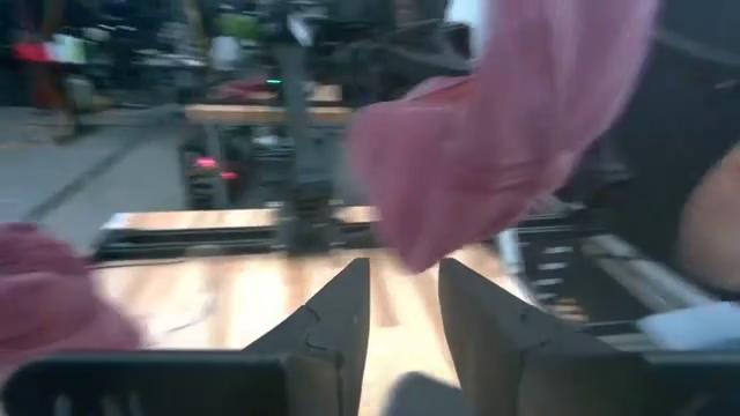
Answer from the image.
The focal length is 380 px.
What is the depth value of the maroon hat at (509,128)? Roughly is fine. Reply in plain English.

Looking through the camera, the maroon hat at (509,128) is about 121 millimetres away.

Could you check which is nearer to the camera, the point at (30,34) or the point at (542,97)? Reply in plain English.

Looking at the point at (30,34) and the point at (542,97), the camera sits closer to the point at (542,97).

Give an estimate of the distance between the maroon hat at (509,128) and the point at (90,121). Roughly is fine. Reply in plain English.

Straight-line distance, the maroon hat at (509,128) to the point at (90,121): 5520 millimetres.

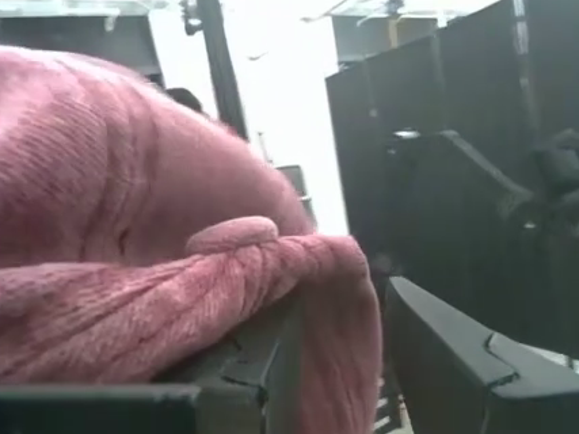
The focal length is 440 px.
What is the depth value of the point at (570,35)? Roughly is fine. Reply in plain English.

Looking through the camera, the point at (570,35) is about 1672 millimetres away.

Could you check which is nearer to the camera, the point at (224,90) or the point at (421,281)? Reply in plain English.

Looking at the point at (224,90) and the point at (421,281), the camera sits closer to the point at (224,90).

Give an estimate of the distance between the point at (208,346) and the point at (421,281). Roughly is fine. Reply in plain English.

Straight-line distance, the point at (208,346) to the point at (421,281): 2971 millimetres.

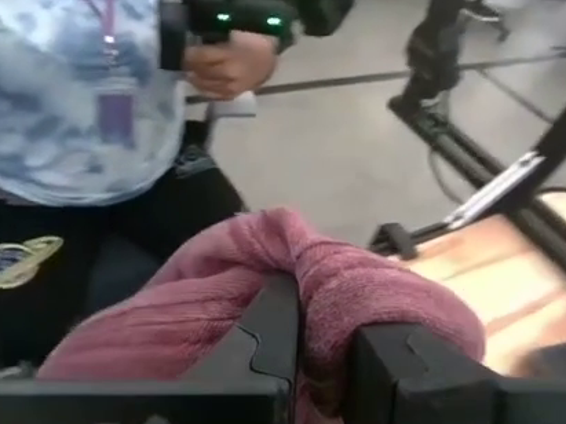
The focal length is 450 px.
What is the depth value of the light blue shirt at (98,79)? Roughly is fine. Reply in plain English.

Looking through the camera, the light blue shirt at (98,79) is about 706 millimetres away.

Could you check which is nearer to the camera, the point at (395,29) or the point at (426,187)? Reply in plain English.

Looking at the point at (395,29) and the point at (426,187), the camera sits closer to the point at (426,187).

Give an estimate of the distance between the light blue shirt at (98,79) and the point at (562,30). Roughly is fine. Reply in plain English.

Straight-line distance, the light blue shirt at (98,79) to the point at (562,30): 4536 millimetres.

